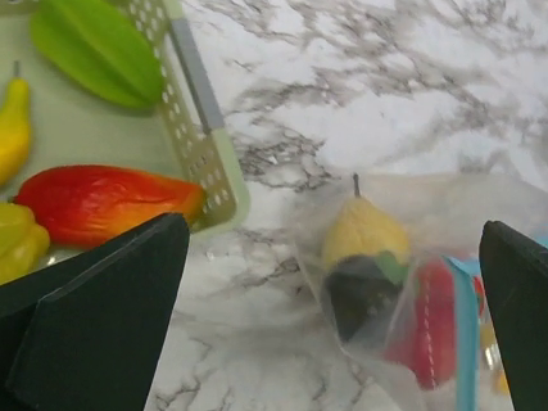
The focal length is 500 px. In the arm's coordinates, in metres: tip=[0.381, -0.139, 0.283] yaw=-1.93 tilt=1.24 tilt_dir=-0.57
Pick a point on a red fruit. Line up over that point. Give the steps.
Red fruit: at (96, 201)
Going straight down, the gripper lands at: (154, 291)
Gap right in the picture ≈ -0.050 m
Gap up in the picture ≈ 0.050 m
Picture right, in the arm's axes = (cos(yaw), sin(yaw)) = (cos(-1.93), sin(-1.93)) = (-0.352, -0.936)
Picture up, in the arm's axes = (-sin(yaw), cos(yaw)) = (0.936, -0.352)
Move = gap right × picture right + gap up × picture up = -0.050 × (-0.352, -0.936) + 0.050 × (0.936, -0.352) = (0.064, 0.029) m
Goal = tip + move = (0.381, -0.139) + (0.064, 0.029) = (0.445, -0.110) m
Length of the move = √(0.064² + 0.029²) = 0.070 m
Already lined up (within 0.02 m)? 0.070 ≥ 0.02, so no
